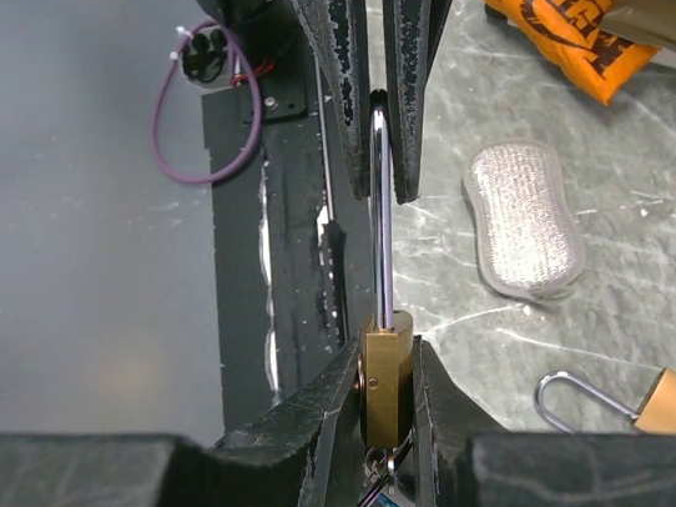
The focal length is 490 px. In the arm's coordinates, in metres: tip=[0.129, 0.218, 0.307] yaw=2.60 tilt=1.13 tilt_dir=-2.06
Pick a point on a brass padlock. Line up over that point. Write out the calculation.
Brass padlock: pixel (386, 369)
Going straight down, the gripper lands at: (389, 351)
Offset right in the image ≈ 0.006 m
Offset up in the image ≈ -0.008 m
Image right, in the arm's axes = (cos(yaw), sin(yaw)) = (cos(2.60), sin(2.60)) = (-0.857, 0.516)
Image up, in the arm's axes = (-sin(yaw), cos(yaw)) = (-0.516, -0.857)
Move = offset right × image right + offset up × image up = 0.006 × (-0.857, 0.516) + (-0.008) × (-0.516, -0.857) = (-0.001, 0.010) m
New position = tip + move = (0.129, 0.218) + (-0.001, 0.010) = (0.128, 0.228) m
Distance to move = √((-0.001)² + 0.010²) = 0.010 m
Lined up already (within 0.02 m)? 0.010 < 0.02, so yes
